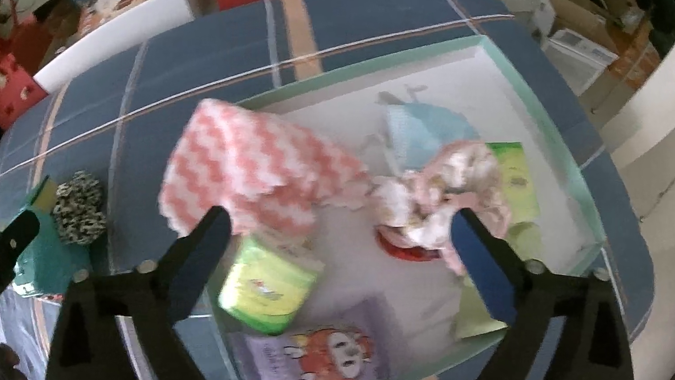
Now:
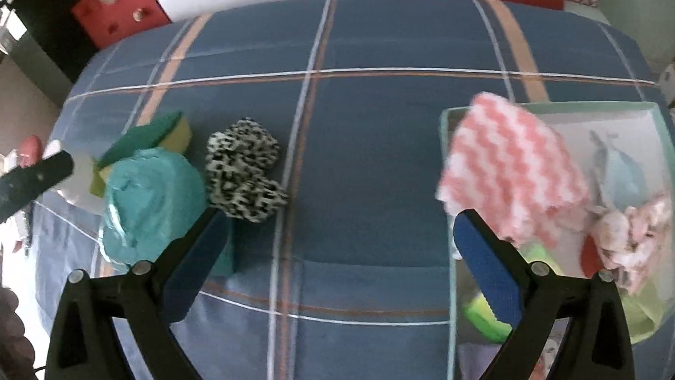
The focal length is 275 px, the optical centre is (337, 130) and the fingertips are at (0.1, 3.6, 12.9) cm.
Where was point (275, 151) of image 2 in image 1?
[98, 189]
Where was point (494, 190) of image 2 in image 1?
[209, 188]
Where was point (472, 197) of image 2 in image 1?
[184, 199]
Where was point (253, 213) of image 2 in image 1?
[79, 237]
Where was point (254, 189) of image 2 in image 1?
[80, 220]
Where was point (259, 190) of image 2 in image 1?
[83, 220]
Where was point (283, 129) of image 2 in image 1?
[106, 170]
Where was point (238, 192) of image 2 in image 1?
[69, 224]
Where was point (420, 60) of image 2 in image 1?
[203, 79]
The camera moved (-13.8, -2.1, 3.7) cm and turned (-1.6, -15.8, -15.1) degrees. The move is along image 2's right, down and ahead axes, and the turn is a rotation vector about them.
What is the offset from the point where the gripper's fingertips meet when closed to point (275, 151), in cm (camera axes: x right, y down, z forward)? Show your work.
Match in image 1: (98, 189)
Lens distortion: too large to triangulate
Depth ~ 21.9 cm
Right of the camera ~ -5.1 cm
Down from the camera ~ 1.7 cm
From the fingertips = (right, down, depth) - fingertips = (-5.1, 1.7, 21.9) - (0.1, 3.6, 12.9) = (-5.2, -1.9, 9.0) cm
Would the fingertips close on that exact spot? no
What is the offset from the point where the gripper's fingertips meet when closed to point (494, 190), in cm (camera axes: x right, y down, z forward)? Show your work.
Match in image 1: (209, 188)
Lens distortion: too large to triangulate
Depth ~ 14.4 cm
Right of the camera ~ 9.5 cm
Down from the camera ~ 3.7 cm
From the fingertips = (right, down, depth) - fingertips = (9.5, 3.7, 14.4) - (0.1, 3.6, 12.9) = (9.4, 0.1, 1.5) cm
Would the fingertips close on that exact spot? no
